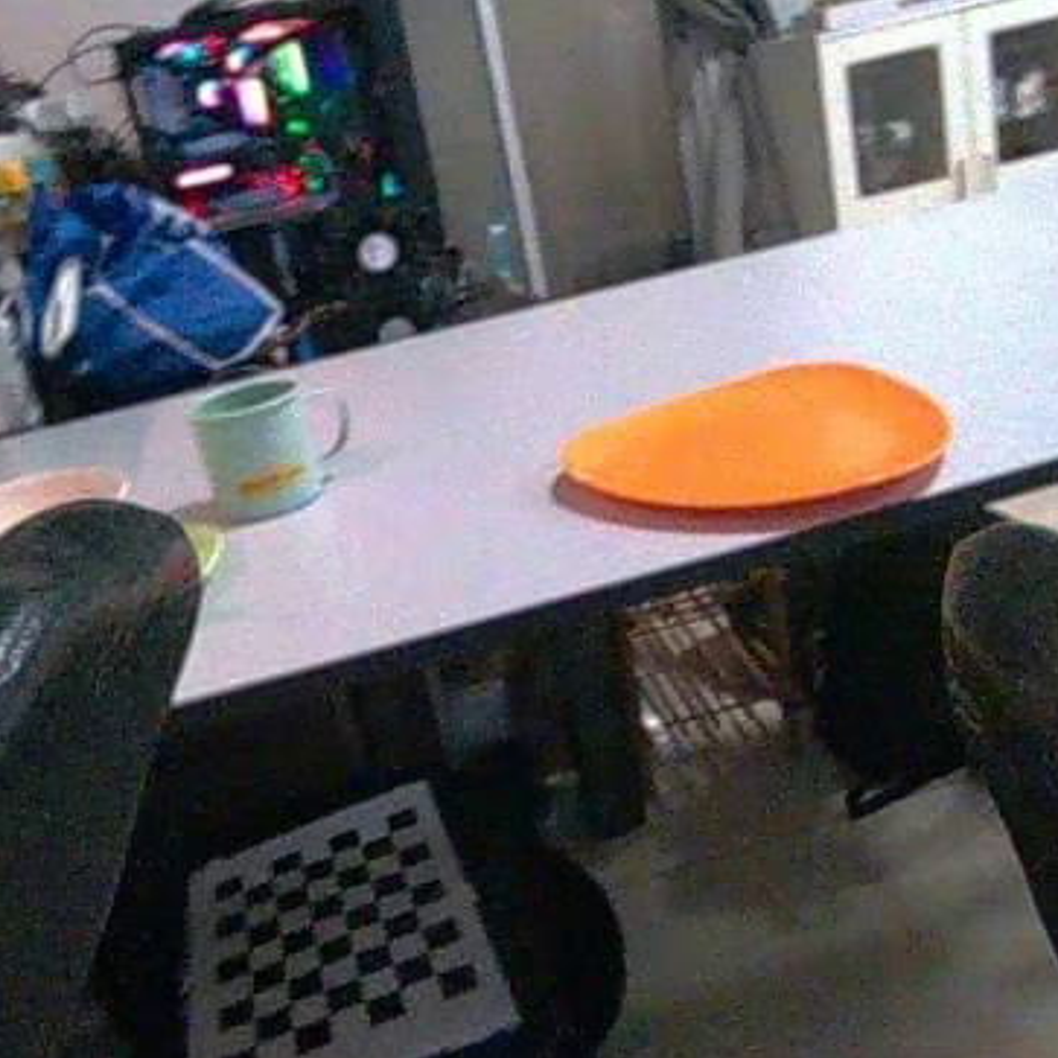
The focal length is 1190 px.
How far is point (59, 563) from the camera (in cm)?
8.3
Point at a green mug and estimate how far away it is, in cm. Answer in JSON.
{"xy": [266, 464], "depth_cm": 77.0}
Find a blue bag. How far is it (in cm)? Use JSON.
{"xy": [144, 310], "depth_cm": 126.7}
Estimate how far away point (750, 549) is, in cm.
59.0
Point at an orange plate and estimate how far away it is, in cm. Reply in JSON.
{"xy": [817, 432], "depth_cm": 69.8}
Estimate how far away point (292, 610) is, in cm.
63.2
